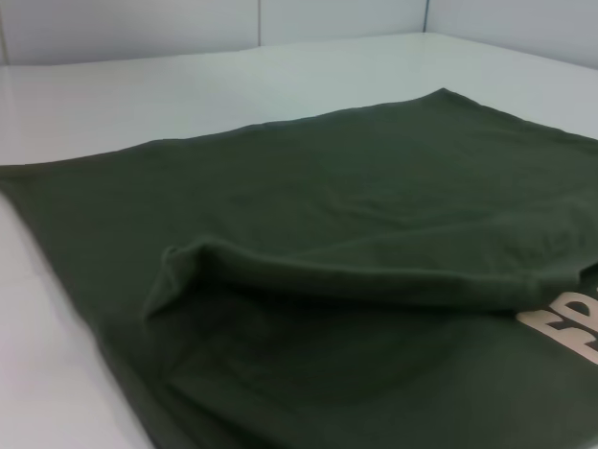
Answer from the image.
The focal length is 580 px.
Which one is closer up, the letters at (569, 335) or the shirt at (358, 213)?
The letters
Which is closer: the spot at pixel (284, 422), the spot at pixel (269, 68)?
The spot at pixel (284, 422)
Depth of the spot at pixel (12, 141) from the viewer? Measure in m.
0.542 m
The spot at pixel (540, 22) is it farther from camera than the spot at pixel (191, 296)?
Yes
